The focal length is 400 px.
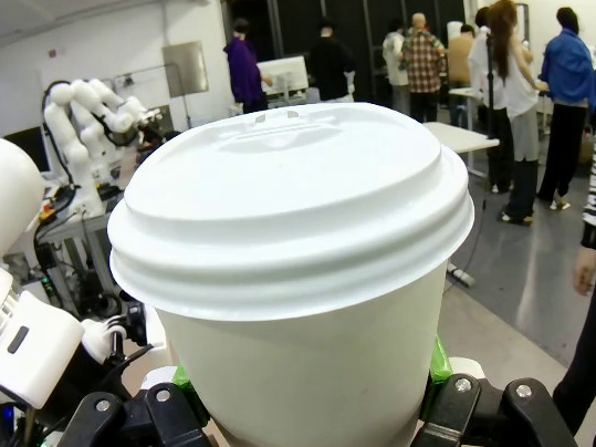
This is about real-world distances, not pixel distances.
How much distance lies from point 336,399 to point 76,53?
6720 mm

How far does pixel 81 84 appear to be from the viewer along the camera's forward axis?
6.107 ft

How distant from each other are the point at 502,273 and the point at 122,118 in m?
2.439

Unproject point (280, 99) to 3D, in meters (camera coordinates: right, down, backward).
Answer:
(-0.226, -1.618, -5.093)

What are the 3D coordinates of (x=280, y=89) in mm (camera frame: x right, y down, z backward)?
(-223, -1725, -5000)

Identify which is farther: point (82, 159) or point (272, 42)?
point (272, 42)

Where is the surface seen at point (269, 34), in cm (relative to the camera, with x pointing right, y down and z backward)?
(-46.8, -314.4, -623.7)

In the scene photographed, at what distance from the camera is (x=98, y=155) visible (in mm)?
2684

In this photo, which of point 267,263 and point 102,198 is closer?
point 267,263

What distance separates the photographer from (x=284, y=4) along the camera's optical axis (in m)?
6.105

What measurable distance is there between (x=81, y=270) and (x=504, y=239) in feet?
9.407

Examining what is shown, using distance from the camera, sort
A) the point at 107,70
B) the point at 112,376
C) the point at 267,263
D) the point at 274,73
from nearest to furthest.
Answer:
the point at 267,263 < the point at 112,376 < the point at 274,73 < the point at 107,70

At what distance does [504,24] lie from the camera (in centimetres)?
232.4

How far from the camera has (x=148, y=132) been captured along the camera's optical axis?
215.5cm

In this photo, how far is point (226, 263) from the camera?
6.3 centimetres

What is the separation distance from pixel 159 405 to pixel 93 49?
666.9 centimetres

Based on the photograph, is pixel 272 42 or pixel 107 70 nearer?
pixel 107 70

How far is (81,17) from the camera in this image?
5038mm

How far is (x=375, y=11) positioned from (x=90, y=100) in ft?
19.498

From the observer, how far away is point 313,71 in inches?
170.62

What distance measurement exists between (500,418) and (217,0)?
6.907 meters

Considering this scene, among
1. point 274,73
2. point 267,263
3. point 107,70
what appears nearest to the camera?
point 267,263

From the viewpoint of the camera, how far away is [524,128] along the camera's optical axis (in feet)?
8.553
